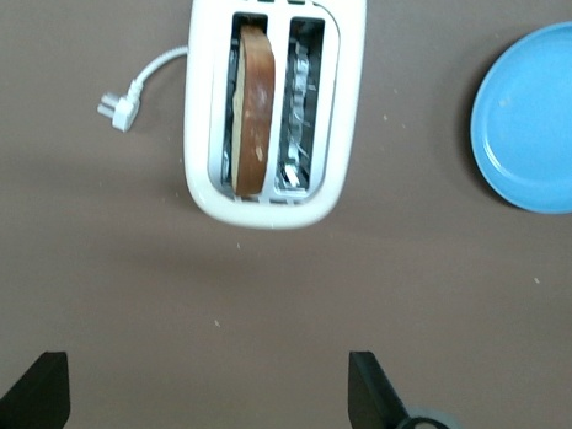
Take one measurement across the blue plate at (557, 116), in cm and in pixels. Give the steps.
True span ≈ 19.6 cm
Edges: (549, 26), (549, 213)
Apparent span = 213 - 26 = 187 px
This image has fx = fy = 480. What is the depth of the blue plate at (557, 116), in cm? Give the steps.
Distance from the camera = focal length * true span / apparent span = 480 * 19.6 / 187 = 50.3 cm
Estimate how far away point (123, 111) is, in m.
0.480
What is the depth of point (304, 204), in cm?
36.5
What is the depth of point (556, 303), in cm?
55.8
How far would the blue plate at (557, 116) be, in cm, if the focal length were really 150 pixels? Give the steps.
Distance from the camera = focal length * true span / apparent span = 150 * 19.6 / 187 = 15.7 cm
